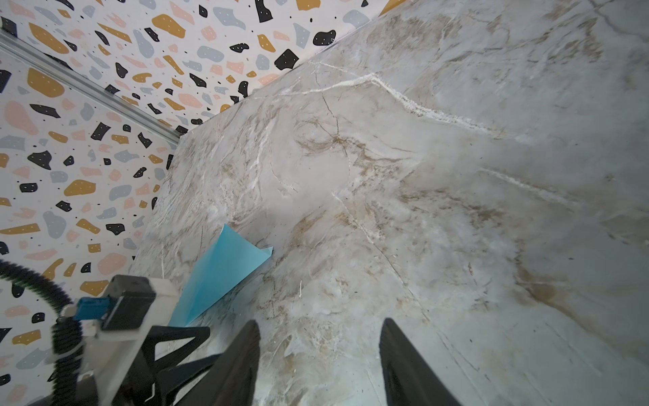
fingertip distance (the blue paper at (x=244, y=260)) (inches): 10.0
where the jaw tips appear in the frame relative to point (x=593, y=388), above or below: above
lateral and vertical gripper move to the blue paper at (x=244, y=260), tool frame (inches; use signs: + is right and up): (-4.1, -5.0)
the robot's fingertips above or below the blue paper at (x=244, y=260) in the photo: below
